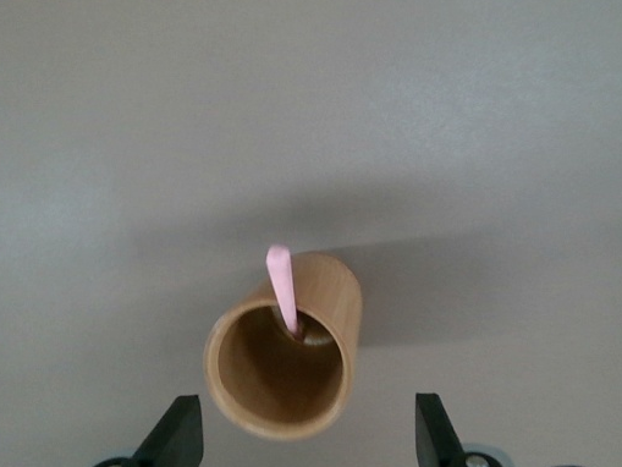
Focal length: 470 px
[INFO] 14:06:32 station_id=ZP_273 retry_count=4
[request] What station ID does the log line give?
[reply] ZP_273
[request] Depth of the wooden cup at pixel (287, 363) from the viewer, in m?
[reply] 0.349 m
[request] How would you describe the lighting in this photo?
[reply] Dim, with soft shadows
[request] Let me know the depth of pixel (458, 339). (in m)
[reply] 0.364 m
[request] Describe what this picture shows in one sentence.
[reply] A wooden cup with a thin pink item sticking out of it is on a plain grey surface, with two dark gripper fingers at the bottom edge.
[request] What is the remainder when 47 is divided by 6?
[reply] The remainder is 5.
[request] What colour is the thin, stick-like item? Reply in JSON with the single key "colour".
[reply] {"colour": "pink"}
